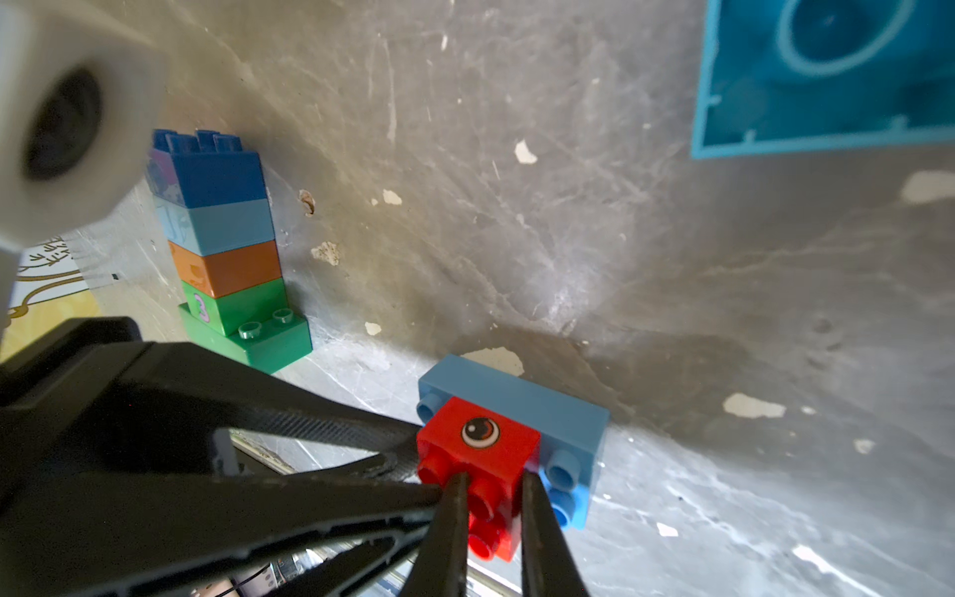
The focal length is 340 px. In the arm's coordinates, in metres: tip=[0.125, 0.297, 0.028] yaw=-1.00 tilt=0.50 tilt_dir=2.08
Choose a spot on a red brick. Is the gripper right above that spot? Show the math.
Red brick: at (508, 449)
Spot straight below the gripper: (490, 491)
Gap right in the picture ≈ 0.004 m
Gap up in the picture ≈ 0.015 m
Picture right, in the arm's axes = (cos(yaw), sin(yaw)) = (cos(-1.00), sin(-1.00)) = (0.540, -0.841)
Picture up, in the arm's axes = (-sin(yaw), cos(yaw)) = (0.841, 0.540)
Move = gap right * picture right + gap up * picture up = 0.004 * (0.540, -0.841) + 0.015 * (0.841, 0.540) = (0.015, 0.005) m
Target = tip + move = (0.125, 0.297) + (0.015, 0.005) = (0.140, 0.302) m
Distance to move = sqrt(0.015^2 + 0.005^2) = 0.016 m
Lined up (within 0.02 m)? 0.016 < 0.02, so yes
